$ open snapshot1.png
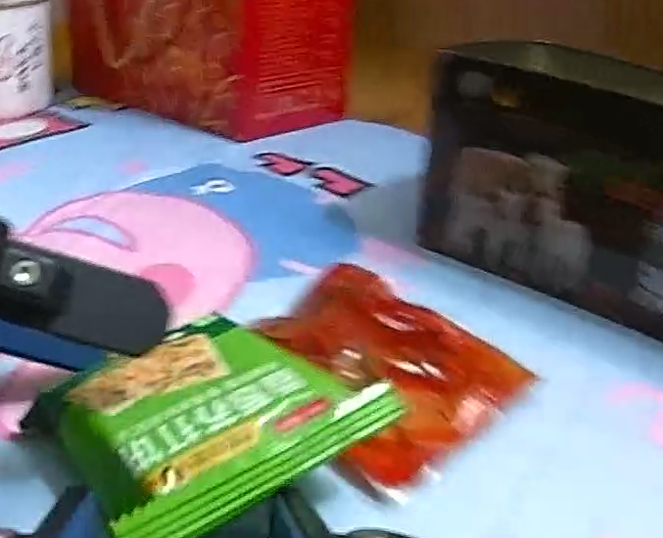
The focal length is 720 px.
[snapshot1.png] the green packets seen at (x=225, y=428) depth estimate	14.3cm
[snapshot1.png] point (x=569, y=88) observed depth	25.2cm
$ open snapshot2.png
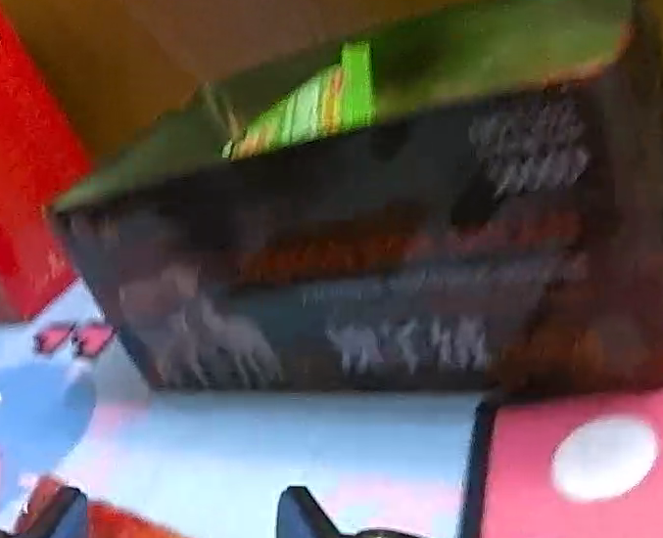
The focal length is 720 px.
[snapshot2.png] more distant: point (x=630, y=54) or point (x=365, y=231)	Point (x=365, y=231)
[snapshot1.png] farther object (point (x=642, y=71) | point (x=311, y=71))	Point (x=311, y=71)
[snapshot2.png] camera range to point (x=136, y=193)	21.7cm
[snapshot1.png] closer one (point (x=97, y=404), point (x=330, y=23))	Point (x=97, y=404)
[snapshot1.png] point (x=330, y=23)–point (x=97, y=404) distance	36.2cm
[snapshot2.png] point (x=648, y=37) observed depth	18.3cm
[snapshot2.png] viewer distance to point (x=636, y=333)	16.8cm
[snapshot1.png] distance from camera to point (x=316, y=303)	23.6cm
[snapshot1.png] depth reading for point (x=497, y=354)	22.4cm
